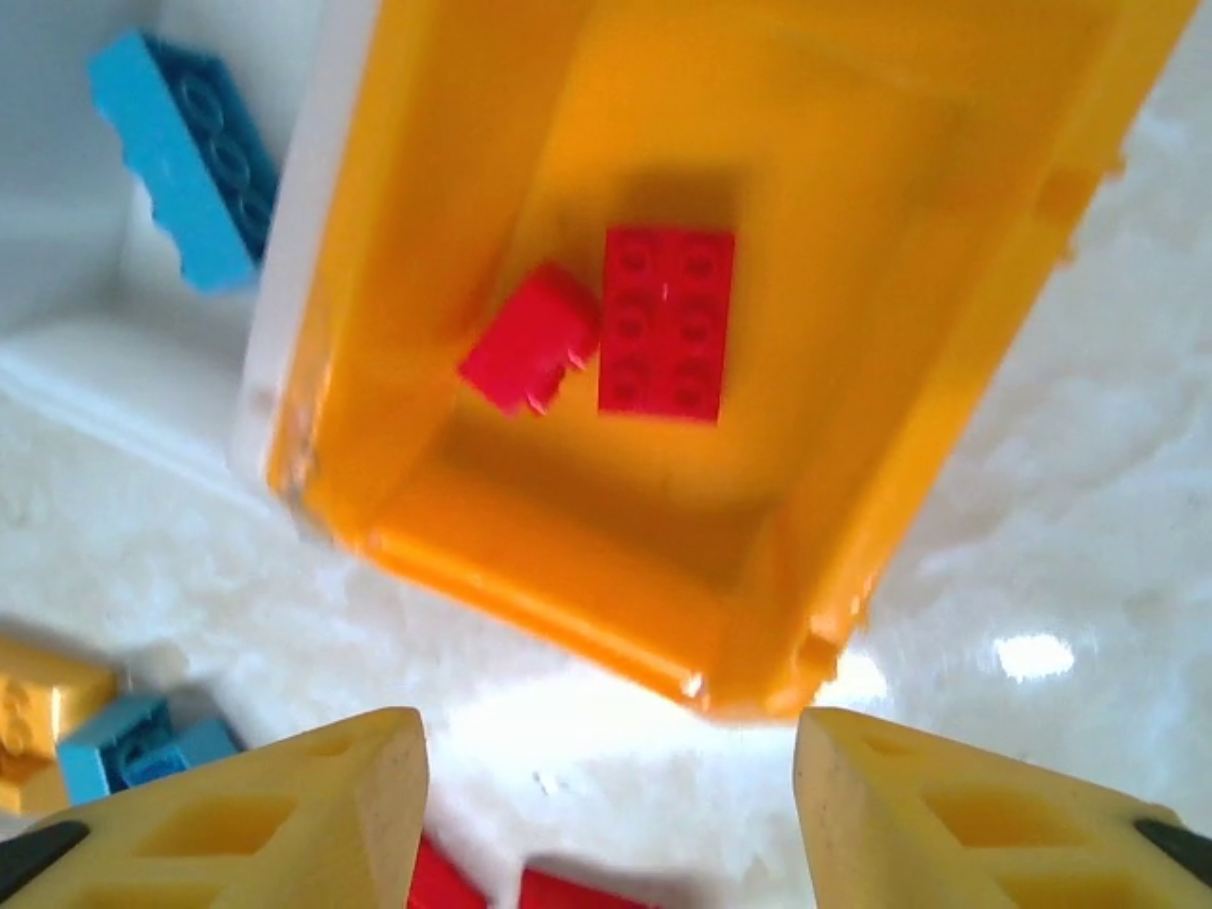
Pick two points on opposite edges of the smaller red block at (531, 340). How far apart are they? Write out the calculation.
Actual size ≈ 2.2 cm
Opposite edges: (499, 313), (567, 370)
Size in pixels = √((567 − 499)² + (370 − 313)²) = 89 px
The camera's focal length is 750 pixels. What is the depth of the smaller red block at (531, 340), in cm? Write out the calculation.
Distance from the camera = focal length × actual size ÷ size in pixels = 750 × 2.2 ÷ 89 = 18.5 cm
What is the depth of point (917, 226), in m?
0.183
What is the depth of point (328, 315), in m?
0.145
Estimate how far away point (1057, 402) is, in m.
0.194
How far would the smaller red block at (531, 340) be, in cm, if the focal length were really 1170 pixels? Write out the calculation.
Distance from the camera = focal length × actual size ÷ size in pixels = 1170 × 2.2 ÷ 89 = 28.9 cm
